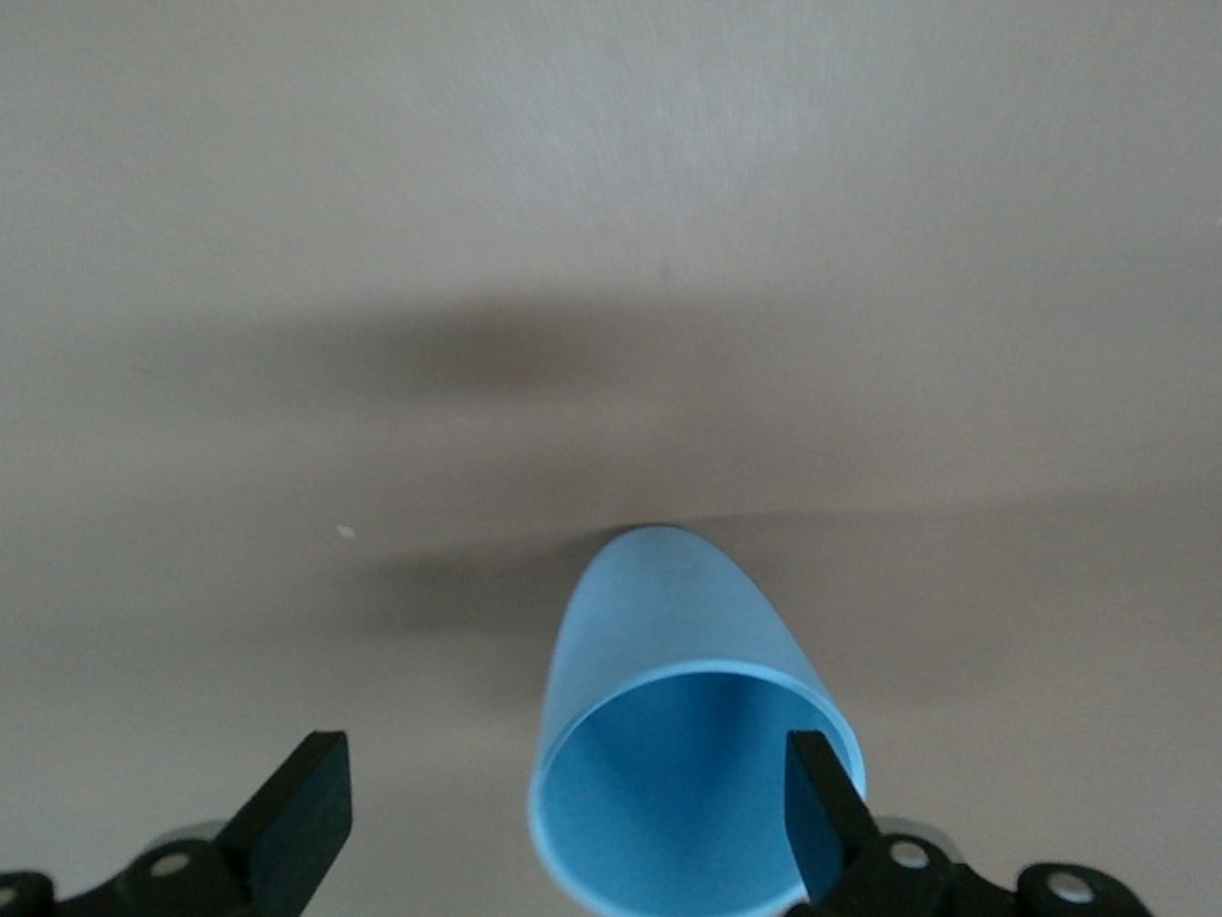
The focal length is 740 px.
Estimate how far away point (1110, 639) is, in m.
0.292
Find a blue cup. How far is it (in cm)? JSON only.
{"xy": [669, 816], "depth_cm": 21.3}
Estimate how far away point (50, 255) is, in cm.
22.2
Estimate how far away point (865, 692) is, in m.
0.294
